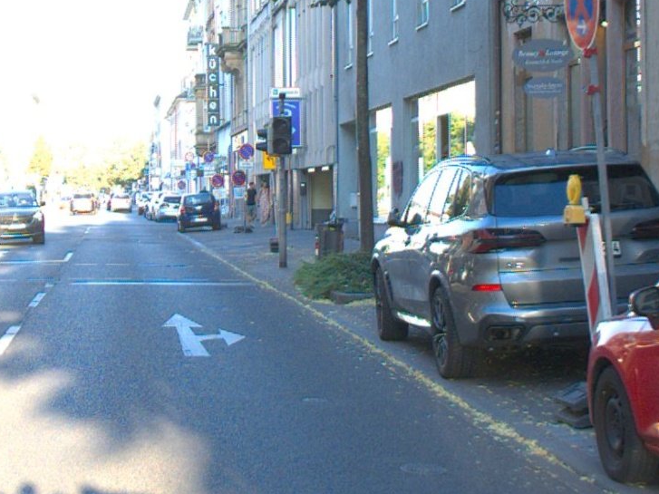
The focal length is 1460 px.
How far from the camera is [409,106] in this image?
3414 centimetres

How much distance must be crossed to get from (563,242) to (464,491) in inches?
162

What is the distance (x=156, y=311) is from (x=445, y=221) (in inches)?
265

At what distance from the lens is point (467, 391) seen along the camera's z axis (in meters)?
11.5

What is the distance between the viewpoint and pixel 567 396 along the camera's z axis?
396 inches

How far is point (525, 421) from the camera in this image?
10006mm

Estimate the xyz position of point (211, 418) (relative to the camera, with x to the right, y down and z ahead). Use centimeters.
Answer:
(-80, 111, 994)

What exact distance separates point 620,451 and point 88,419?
138 inches

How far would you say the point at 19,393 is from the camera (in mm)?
10867

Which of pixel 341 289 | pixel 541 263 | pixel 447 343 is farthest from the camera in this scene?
pixel 341 289

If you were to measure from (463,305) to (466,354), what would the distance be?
1.38 feet

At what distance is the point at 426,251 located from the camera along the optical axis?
1170cm

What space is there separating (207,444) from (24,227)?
121ft

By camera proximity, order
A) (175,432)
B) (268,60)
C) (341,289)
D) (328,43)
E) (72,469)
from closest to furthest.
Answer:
(72,469) → (175,432) → (341,289) → (328,43) → (268,60)

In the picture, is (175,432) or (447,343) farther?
(447,343)

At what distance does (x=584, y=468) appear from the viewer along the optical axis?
859 cm

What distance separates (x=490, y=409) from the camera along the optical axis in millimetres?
10759

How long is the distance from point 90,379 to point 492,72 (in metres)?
15.9

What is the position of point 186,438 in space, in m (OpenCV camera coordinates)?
(-0.89, 1.13, 9.11)

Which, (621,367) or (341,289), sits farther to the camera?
(341,289)

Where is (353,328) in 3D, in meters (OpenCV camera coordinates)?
(0.26, 0.87, 16.60)

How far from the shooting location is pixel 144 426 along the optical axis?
31.4ft

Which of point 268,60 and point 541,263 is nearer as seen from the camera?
point 541,263
